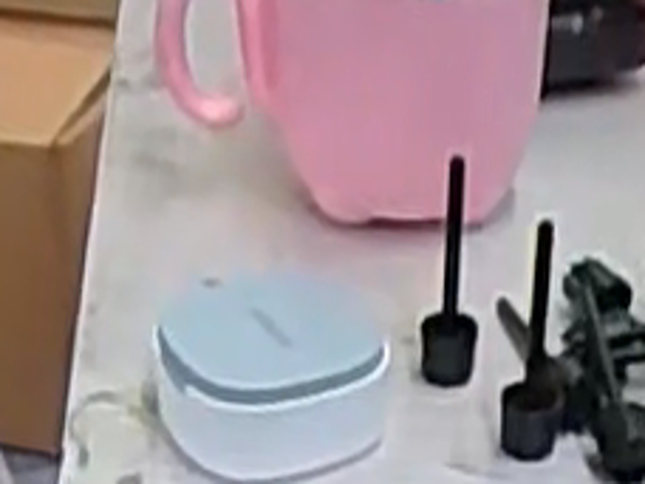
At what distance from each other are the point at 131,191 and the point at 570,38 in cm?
16.9

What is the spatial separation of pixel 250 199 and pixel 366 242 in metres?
0.040

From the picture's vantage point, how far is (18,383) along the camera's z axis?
159.4cm

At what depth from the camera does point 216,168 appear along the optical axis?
23.60 inches

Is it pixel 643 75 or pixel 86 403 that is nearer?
pixel 86 403

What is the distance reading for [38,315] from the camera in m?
1.563

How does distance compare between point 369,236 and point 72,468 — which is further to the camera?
point 369,236

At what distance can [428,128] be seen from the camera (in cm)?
56.6

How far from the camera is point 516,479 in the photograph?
47.0cm

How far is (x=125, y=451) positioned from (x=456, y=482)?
8.2cm

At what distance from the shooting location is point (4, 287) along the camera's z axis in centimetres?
156.7

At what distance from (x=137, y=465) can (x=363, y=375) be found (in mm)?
60

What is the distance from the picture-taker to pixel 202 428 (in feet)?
1.523

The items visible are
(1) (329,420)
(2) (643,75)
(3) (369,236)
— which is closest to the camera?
(1) (329,420)

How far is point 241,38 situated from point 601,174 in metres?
0.128

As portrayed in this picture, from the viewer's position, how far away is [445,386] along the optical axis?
503 millimetres

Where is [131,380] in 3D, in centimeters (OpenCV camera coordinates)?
(-4.9, 3.6, 50.1)

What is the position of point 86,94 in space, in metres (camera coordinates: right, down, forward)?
(-0.177, -0.110, 1.463)

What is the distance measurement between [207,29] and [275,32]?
0.024m

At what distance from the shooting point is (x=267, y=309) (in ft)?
1.607

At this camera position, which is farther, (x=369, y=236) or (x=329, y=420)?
(x=369, y=236)

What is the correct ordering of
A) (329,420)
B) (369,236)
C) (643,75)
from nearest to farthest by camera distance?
(329,420)
(369,236)
(643,75)

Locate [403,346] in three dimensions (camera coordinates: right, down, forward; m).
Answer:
(0.022, 0.028, 0.513)
